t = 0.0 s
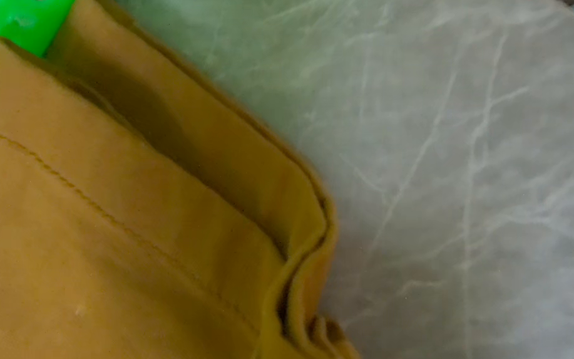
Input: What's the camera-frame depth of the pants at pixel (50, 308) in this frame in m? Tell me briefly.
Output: Close to 0.112 m.
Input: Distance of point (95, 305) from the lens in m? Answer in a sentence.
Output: Point (95, 305) sits about 0.106 m away.
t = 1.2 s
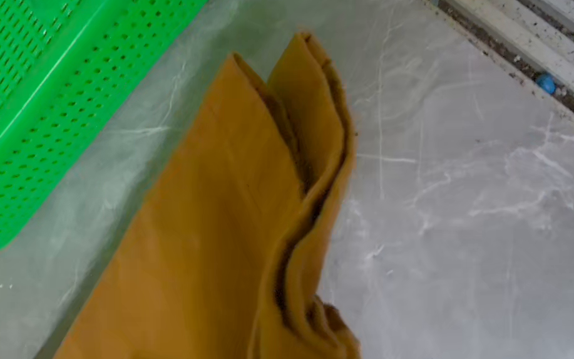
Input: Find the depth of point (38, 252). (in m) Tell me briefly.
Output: Estimated at 0.298 m.
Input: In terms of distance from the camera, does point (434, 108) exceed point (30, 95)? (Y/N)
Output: Y
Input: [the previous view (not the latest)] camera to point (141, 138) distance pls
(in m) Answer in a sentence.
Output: I'd estimate 0.102 m.
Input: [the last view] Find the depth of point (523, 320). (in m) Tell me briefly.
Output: Depth: 0.220 m.
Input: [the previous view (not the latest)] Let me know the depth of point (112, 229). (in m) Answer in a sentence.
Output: The camera is 0.103 m from point (112, 229).
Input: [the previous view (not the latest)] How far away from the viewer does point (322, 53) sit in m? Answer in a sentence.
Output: It's 0.102 m away.
